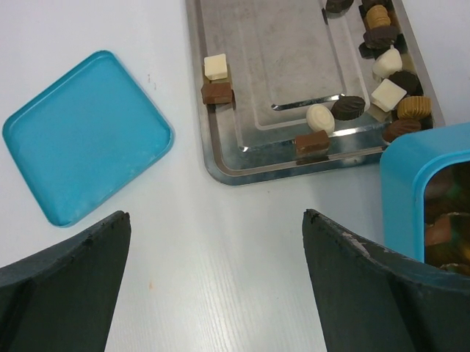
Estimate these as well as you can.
> Is the tray at pixel (87, 135) less or more of a hazard to an arm working on the left side of the view than to one on the right?
more
> Which side of the image centre has room free of the tray at pixel (87, 135), right or left?
right
